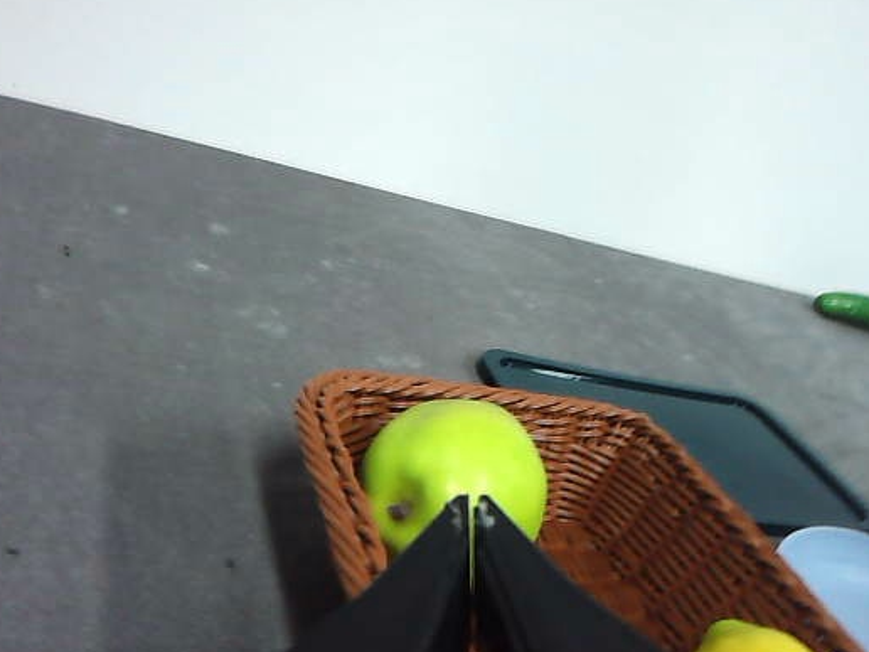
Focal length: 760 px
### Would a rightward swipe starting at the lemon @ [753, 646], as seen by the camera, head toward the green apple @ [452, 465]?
No.

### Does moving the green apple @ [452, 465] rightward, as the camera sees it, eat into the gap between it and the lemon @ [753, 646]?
Yes.

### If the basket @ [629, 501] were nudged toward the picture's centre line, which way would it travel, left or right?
Left.

